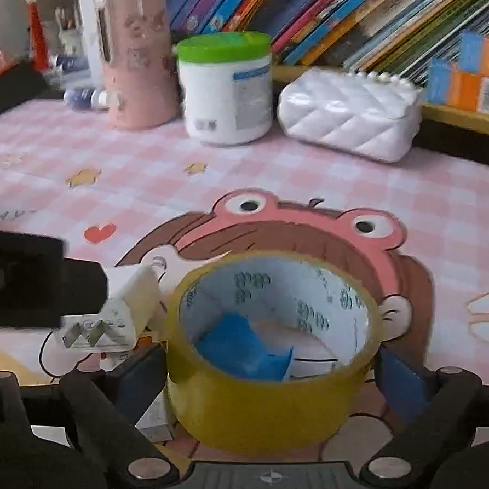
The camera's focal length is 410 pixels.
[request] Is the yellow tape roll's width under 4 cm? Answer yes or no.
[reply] no
